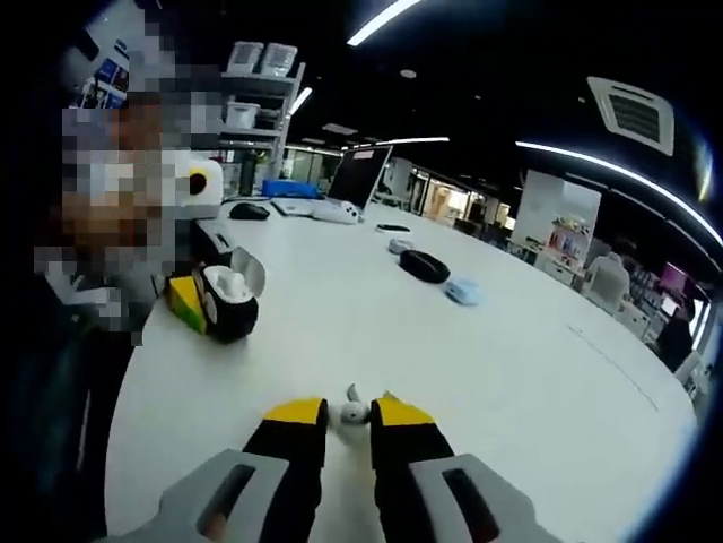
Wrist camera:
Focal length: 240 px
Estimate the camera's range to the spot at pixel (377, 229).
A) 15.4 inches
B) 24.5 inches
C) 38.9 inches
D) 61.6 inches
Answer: B)
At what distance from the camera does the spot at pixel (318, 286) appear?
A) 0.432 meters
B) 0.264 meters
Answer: B)
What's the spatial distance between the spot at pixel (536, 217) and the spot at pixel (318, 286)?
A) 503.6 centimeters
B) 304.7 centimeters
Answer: A)
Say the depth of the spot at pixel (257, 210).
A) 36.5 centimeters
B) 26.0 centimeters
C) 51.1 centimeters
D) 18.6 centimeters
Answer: C)
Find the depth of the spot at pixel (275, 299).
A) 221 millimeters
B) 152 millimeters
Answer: A)
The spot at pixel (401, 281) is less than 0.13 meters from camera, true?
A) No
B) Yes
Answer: A)
